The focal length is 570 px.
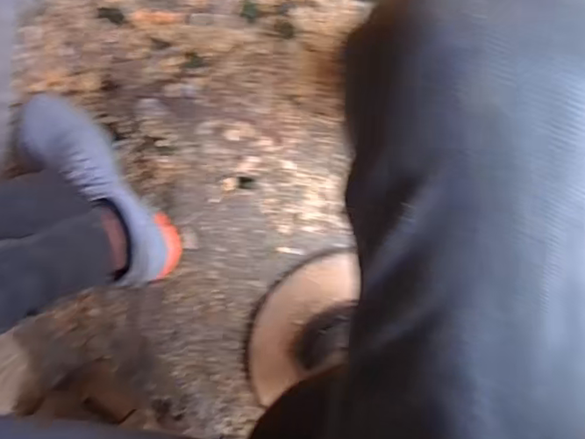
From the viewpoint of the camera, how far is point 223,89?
70.0 cm

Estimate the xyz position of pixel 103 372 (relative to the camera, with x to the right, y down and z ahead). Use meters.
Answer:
(-0.253, 0.196, 0.827)

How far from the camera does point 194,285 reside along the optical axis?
2.595 ft

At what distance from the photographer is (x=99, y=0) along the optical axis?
661 millimetres

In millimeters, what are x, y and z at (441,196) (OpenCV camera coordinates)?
(50, -9, 193)

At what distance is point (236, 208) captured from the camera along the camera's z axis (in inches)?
30.10

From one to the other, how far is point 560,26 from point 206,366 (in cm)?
73.2

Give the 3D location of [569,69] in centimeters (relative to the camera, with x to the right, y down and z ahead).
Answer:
(8.3, -4.6, 16.5)

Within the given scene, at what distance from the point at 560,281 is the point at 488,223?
41 millimetres

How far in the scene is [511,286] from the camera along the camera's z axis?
0.21m

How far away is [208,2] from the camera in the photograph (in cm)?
66.6

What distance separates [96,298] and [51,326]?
0.293 feet

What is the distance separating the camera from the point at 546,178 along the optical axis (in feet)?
0.59

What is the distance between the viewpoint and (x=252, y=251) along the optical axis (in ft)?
2.58

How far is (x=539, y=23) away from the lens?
0.16m

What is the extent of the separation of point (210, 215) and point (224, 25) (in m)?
0.24
